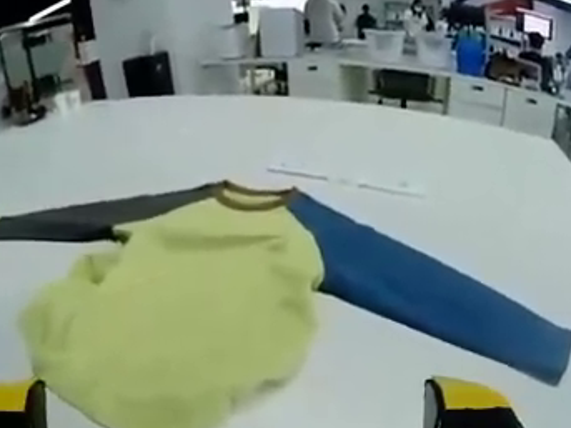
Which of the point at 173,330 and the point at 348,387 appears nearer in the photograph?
the point at 348,387

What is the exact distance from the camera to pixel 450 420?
0.254ft

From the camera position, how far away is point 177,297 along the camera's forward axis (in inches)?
14.43

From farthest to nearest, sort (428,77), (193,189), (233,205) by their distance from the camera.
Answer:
(428,77) → (193,189) → (233,205)

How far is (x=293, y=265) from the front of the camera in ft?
1.351

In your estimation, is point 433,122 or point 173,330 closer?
point 173,330

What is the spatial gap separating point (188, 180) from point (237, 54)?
2.302m

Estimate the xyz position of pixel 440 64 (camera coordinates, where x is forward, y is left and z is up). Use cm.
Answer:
(216.2, -111.8, 104.8)

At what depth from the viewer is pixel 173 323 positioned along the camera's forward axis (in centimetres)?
33.5

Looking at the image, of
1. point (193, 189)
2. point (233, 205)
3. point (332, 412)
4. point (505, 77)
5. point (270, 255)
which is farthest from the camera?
point (505, 77)

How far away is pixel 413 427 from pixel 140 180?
0.619 metres

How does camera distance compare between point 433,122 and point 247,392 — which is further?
point 433,122

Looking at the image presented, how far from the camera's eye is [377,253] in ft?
1.430

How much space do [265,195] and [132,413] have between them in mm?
395

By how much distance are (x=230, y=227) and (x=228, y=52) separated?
2522 mm

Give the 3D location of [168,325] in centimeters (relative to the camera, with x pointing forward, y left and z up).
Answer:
(33.3, 11.7, -11.4)

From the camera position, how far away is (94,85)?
3.297 meters

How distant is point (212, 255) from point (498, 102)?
229.3 centimetres

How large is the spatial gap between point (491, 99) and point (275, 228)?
85.90 inches

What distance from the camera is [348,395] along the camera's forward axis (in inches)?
10.62

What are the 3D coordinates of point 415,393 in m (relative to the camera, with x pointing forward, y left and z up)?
(0.266, -0.119, -0.153)

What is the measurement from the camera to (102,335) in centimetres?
31.2

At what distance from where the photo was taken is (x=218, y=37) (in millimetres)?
2590
